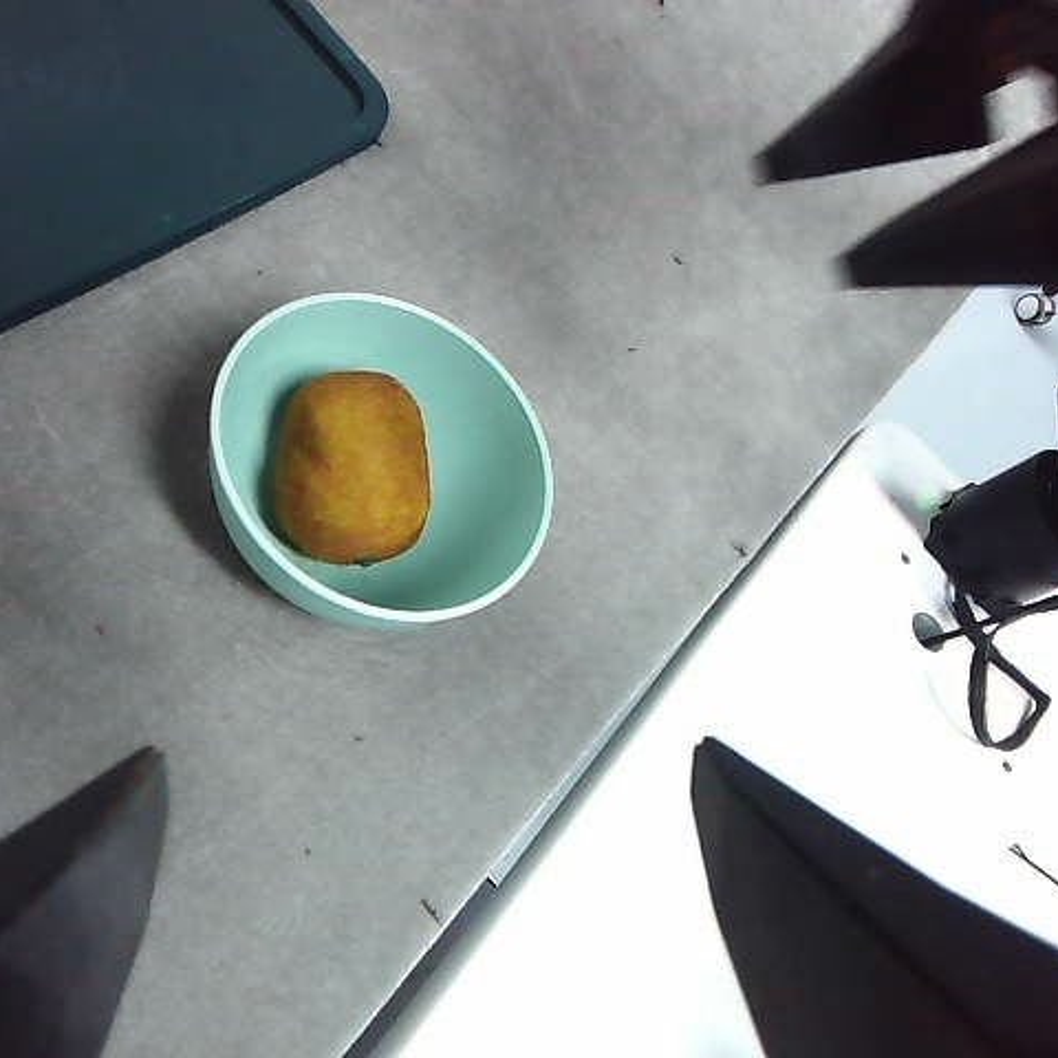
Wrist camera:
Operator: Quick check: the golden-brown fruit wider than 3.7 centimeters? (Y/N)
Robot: Y
